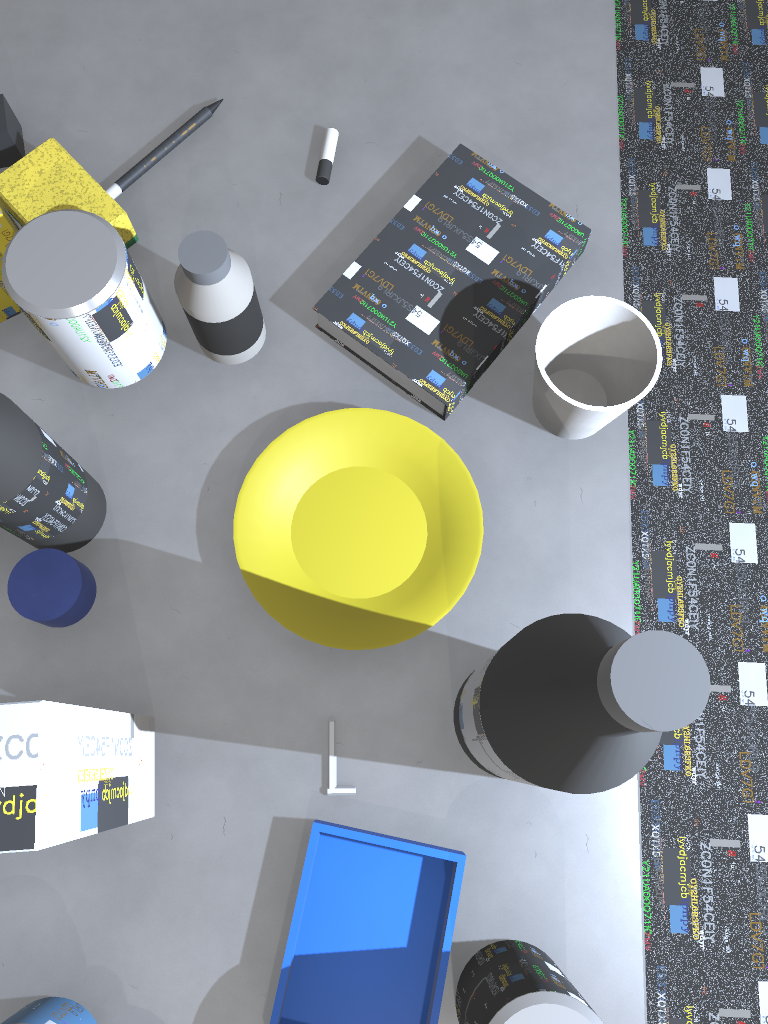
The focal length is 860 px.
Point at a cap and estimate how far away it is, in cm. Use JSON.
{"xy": [51, 588], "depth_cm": 54.1}
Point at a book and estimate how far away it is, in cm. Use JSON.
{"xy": [451, 280], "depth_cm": 60.1}
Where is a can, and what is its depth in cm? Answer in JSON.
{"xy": [85, 297], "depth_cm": 50.6}
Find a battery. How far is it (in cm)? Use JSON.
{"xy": [327, 156], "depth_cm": 64.9}
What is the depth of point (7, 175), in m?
0.616
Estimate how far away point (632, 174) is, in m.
1.378
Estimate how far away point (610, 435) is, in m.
0.601
